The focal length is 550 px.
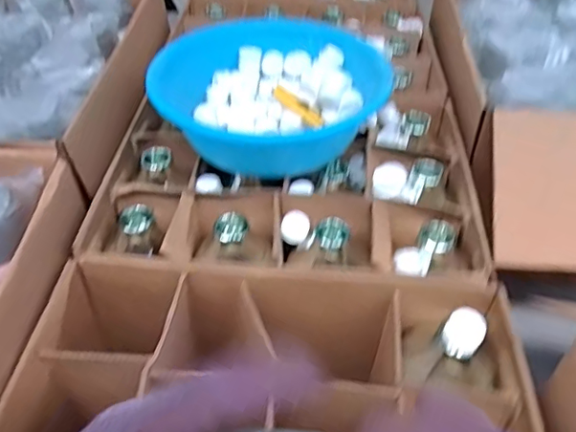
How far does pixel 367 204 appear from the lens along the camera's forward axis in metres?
0.85

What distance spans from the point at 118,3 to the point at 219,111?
458mm

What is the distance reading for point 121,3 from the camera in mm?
1207

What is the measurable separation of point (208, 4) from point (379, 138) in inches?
24.55

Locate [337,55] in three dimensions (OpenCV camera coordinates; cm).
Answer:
(8.6, -28.0, 95.2)

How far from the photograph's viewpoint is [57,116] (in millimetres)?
883

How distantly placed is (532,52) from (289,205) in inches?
23.13

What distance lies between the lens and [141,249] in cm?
81.5

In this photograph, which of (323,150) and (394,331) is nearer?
(394,331)

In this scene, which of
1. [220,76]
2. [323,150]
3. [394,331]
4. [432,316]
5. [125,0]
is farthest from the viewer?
[125,0]

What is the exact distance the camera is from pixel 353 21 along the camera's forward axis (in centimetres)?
129.3

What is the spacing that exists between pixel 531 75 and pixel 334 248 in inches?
20.13

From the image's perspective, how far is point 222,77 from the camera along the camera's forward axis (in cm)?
98.4

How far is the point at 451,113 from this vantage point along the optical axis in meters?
1.03

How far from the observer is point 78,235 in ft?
2.55

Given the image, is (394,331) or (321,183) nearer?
(394,331)

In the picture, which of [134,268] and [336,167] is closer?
[134,268]

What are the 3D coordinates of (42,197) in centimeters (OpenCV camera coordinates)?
(-33.1, -2.5, 73.7)

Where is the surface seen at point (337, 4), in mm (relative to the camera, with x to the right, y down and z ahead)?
(122, -524, 1349)

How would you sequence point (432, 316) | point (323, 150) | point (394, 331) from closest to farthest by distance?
point (394, 331), point (432, 316), point (323, 150)

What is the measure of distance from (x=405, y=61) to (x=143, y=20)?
0.58 metres

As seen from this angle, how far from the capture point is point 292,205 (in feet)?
2.79

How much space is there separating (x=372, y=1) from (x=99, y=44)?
0.69m
